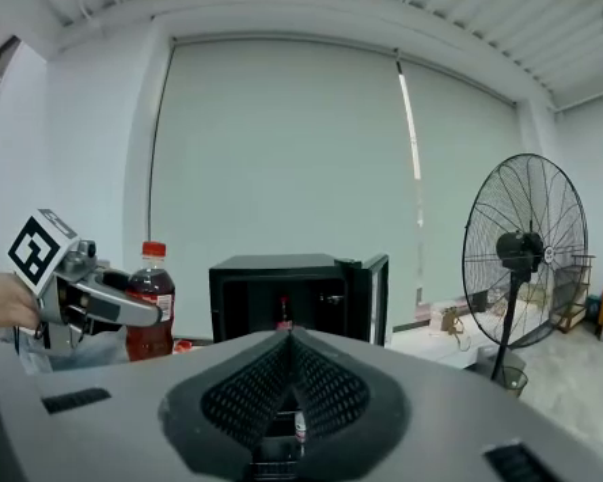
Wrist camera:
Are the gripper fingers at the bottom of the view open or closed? The gripper looks closed, with its fingertips meeting.
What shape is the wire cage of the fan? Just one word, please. Round
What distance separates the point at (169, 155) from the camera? 40.4 inches
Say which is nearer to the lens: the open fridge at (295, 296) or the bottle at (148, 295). the bottle
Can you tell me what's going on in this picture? A wide-angle view of a white room shows a gripper in front of a black box with its door open, with a bottle of dark drink and a hand-held device on the left and a large black fan on the right.
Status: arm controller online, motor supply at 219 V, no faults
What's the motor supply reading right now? The motor supply is at 219 V.
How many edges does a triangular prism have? A triangular prism has nine edges.
